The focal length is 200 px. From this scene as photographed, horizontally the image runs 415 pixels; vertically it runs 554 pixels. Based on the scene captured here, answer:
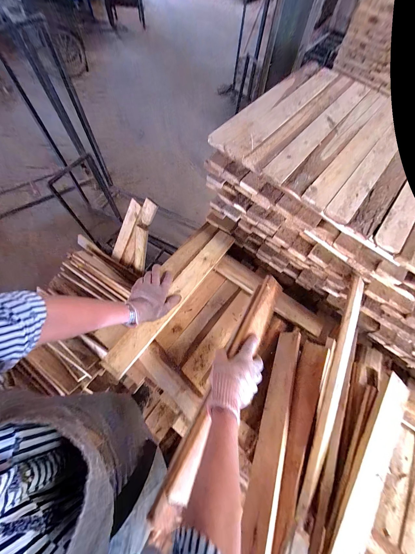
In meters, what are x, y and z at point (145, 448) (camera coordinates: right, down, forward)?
(-0.165, 0.455, 0.543)

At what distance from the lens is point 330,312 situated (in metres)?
0.672

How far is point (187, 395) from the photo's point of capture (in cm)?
51.1

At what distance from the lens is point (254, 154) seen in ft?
1.442

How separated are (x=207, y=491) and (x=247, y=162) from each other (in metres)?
0.575

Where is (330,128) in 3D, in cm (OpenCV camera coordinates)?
(30.0, -36.1, 49.5)

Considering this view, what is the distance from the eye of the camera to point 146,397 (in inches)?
42.78

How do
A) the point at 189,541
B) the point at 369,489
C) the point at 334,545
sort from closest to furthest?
the point at 189,541 → the point at 334,545 → the point at 369,489

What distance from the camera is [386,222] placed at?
40.1cm

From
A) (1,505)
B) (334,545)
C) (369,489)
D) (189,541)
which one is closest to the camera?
(1,505)

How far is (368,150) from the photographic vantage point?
0.475 meters

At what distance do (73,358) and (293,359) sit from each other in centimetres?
94.8

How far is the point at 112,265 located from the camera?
1.166 metres

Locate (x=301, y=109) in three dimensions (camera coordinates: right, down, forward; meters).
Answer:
(0.237, -0.425, 0.517)

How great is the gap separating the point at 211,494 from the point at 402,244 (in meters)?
0.519

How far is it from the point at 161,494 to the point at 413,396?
705 mm

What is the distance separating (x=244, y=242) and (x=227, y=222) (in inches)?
3.48

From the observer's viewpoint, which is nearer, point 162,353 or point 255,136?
point 255,136

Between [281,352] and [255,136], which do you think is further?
[281,352]

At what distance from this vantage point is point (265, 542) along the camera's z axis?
0.359 meters

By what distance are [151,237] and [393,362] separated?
2.649m

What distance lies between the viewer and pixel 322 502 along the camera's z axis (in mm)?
393

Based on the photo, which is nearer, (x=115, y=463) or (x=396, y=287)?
(x=115, y=463)
